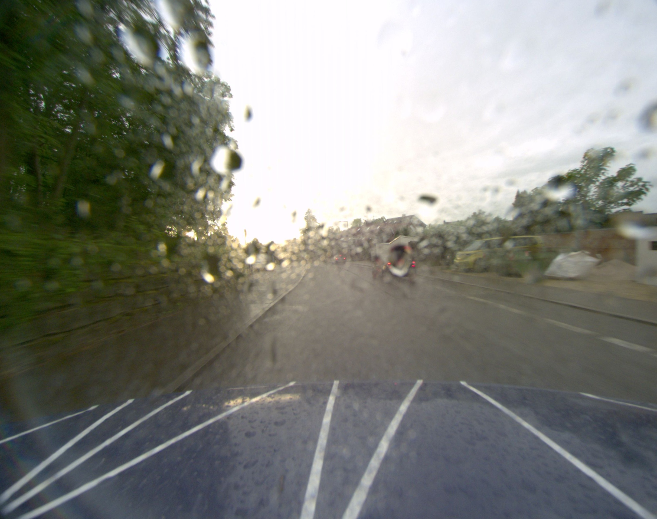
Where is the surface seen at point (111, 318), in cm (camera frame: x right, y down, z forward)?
(-436, 119, 515)

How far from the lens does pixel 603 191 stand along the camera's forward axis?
64.4 feet

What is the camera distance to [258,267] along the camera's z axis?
91.1ft

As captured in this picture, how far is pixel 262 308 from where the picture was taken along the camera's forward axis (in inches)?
300

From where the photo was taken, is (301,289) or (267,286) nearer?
(301,289)

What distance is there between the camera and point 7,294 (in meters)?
3.58

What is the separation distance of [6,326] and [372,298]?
25.4ft

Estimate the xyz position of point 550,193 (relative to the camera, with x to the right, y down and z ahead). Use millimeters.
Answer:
(17028, -5029, 18188)

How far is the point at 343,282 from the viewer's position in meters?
13.7

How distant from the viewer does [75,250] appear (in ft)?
15.7

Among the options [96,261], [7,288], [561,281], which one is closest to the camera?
[7,288]

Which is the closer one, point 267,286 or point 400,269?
point 400,269

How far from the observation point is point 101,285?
506cm

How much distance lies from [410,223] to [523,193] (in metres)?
35.7

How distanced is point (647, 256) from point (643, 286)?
923 mm

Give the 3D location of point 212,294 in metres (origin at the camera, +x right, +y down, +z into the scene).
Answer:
(-4.31, 1.31, 9.37)

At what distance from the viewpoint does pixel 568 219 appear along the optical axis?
59.1 ft

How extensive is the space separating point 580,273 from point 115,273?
543 inches

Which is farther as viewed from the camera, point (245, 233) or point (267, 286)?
point (267, 286)

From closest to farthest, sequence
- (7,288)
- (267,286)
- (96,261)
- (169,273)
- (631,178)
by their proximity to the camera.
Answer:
(7,288) < (96,261) < (169,273) < (267,286) < (631,178)

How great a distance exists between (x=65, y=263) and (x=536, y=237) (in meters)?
18.1

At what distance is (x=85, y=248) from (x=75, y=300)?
159cm

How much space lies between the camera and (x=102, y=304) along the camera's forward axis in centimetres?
504
